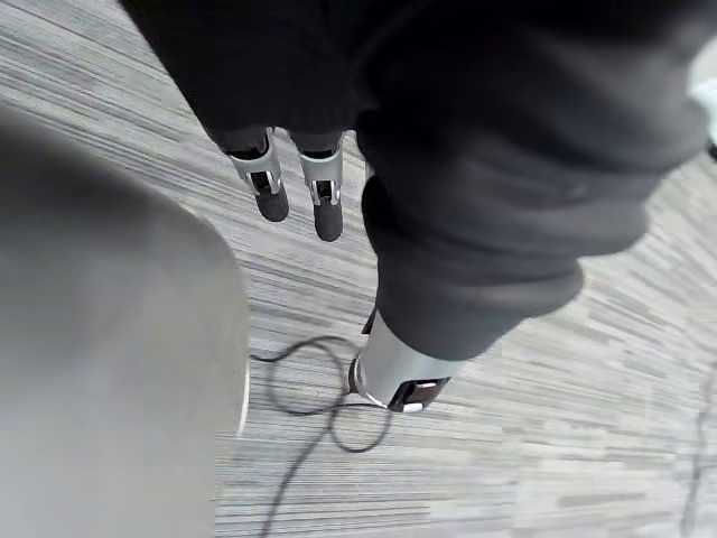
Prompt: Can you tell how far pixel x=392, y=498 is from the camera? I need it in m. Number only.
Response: 0.753

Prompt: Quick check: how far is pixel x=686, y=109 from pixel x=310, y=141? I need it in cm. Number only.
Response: 10.0

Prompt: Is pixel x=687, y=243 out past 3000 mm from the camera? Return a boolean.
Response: False

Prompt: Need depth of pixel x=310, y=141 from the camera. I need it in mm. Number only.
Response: 120

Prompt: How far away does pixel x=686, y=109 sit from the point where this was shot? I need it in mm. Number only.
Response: 52

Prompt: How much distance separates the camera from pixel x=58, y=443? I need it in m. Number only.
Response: 0.132

